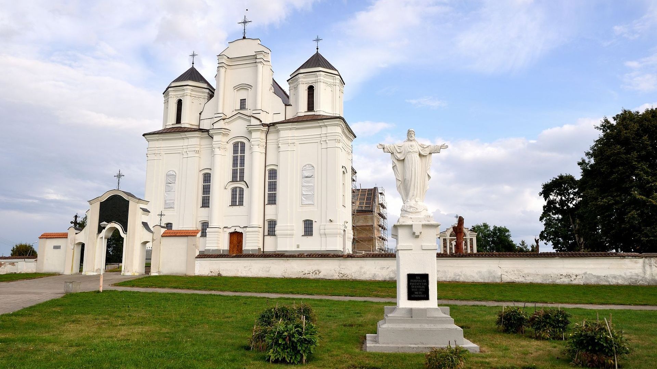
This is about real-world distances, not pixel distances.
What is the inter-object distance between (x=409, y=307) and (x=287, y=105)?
3093cm

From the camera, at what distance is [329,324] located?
1200 cm

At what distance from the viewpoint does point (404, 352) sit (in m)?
9.14

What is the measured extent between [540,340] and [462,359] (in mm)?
3415

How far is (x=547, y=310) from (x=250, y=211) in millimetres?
27658

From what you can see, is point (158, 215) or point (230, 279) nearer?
point (230, 279)

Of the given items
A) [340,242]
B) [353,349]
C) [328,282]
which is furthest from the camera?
[340,242]

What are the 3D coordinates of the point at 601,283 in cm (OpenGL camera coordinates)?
(1348, -489, -2295)

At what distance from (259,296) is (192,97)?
26877 mm

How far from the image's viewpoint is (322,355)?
867cm

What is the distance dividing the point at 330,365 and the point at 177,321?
5783 millimetres

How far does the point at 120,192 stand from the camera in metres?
29.0

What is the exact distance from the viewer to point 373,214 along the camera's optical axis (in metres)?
50.2

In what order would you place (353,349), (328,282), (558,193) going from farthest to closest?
(558,193)
(328,282)
(353,349)

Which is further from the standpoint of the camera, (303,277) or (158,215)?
(158,215)

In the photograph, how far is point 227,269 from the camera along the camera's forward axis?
27.2m

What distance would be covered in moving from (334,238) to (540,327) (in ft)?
79.0

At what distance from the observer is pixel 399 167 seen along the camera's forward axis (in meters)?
11.5

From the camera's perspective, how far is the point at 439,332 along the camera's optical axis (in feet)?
31.1

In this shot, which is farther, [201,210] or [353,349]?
[201,210]

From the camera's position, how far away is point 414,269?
33.5ft

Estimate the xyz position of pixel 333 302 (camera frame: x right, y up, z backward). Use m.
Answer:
(0.19, -4.23, -16.69)

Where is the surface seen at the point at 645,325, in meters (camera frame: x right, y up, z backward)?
(8.24, -3.67, -12.06)
